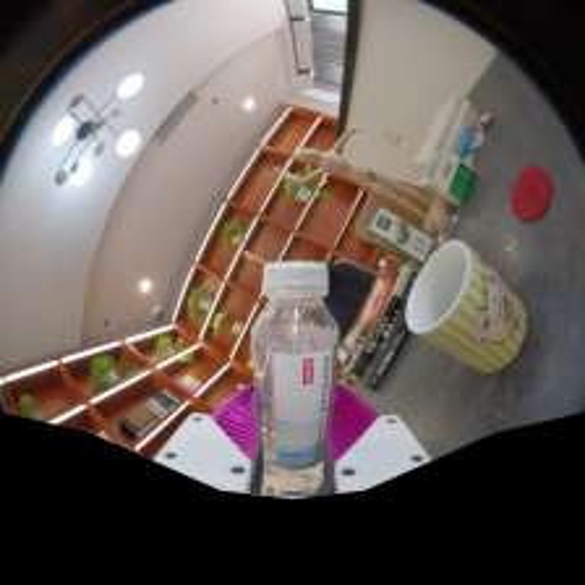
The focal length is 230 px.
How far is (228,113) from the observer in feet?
5.51

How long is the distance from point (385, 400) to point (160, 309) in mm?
2821

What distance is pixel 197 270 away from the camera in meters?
2.55

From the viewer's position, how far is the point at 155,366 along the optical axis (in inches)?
69.85

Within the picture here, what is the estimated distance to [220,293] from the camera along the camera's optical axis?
8.159ft

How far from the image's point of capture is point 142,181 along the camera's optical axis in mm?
1354

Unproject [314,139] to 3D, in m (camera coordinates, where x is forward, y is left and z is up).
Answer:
(2.334, -0.253, 1.851)

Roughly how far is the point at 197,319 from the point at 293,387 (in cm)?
283.4

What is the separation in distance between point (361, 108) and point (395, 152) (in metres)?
0.29

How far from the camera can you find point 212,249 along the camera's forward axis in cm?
255.5

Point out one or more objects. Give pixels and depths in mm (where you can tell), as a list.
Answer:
- cluttered table [484,236]: 213 mm
- branched ceiling lamp [100,124]

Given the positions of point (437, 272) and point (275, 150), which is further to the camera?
point (275, 150)

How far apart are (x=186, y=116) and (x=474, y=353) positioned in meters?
2.15

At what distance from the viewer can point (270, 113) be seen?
7.350 ft

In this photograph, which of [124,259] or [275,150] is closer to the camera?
[124,259]

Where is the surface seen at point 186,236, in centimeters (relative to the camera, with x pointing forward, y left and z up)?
(230.9, 120.1, 61.5)

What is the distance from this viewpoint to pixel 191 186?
6.370 feet

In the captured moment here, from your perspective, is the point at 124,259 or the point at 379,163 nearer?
the point at 379,163
